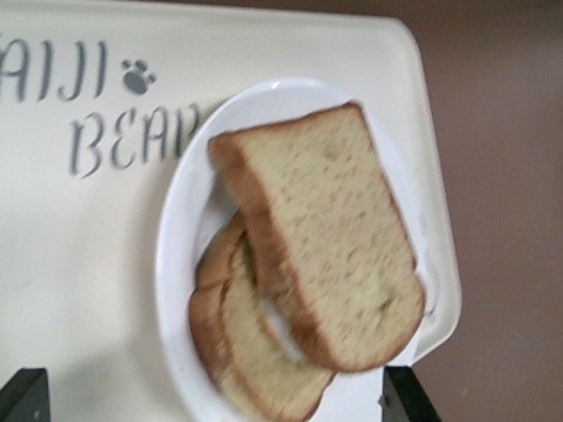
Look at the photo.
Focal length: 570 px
Operator: Tell me the sideways distance I'd have to cover to line up with the bread located at (304, 179).
Robot: right by 0.037 m
Operator: The plate located at (198, 205): lateral and vertical shift needed to align the TCP?
Robot: left by 0.018 m, up by 0.030 m
Operator: What's the approach distance from the fingertips to the bread located at (304, 179)?
Robot: 0.139 m
